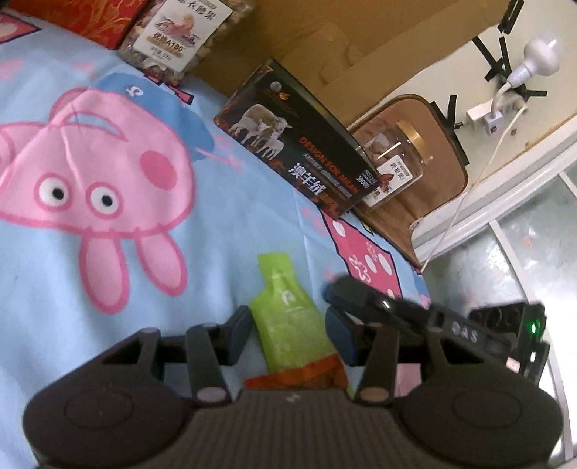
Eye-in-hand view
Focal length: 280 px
### Is pixel x=426, y=193 more remote from the camera than pixel x=368, y=219?
yes

### Of pixel x=238, y=261 and pixel x=292, y=143, which lies nearer to the camera?
pixel x=238, y=261

### If I drew a straight line from pixel x=238, y=261 to pixel x=426, y=193, how long would it be in centimeters? Round it.
approximately 59 centimeters

### For pixel x=321, y=134 and pixel x=498, y=88, which is farther from the camera?
pixel x=498, y=88

### Along the viewing direction, how far away is pixel x=94, y=175 in centimeters? Round it.
approximately 12 centimeters

